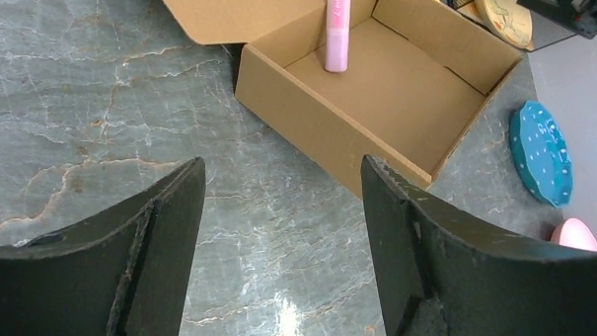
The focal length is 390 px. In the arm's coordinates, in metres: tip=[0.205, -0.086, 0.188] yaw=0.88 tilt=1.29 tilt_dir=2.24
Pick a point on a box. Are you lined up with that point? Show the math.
Box: at (380, 90)
Where the gripper would land if lowered vertically: (144, 209)
Error right in the picture ~ 0.226 m
Error up in the picture ~ 0.136 m
Picture right, in the arm's axes = (cos(yaw), sin(yaw)) = (cos(0.88), sin(0.88)) = (0.637, 0.771)
Picture up, in the arm's axes = (-sin(yaw), cos(yaw)) = (-0.771, 0.637)
Move = error right * picture right + error up * picture up = 0.226 * (0.637, 0.771) + 0.136 * (-0.771, 0.637) = (0.039, 0.261) m
Target = tip + move = (0.205, -0.086) + (0.039, 0.261) = (0.244, 0.175) m
Length of the move = sqrt(0.039**2 + 0.261**2) = 0.264 m
Lined up (within 0.02 m)? 0.264 >= 0.02, so no
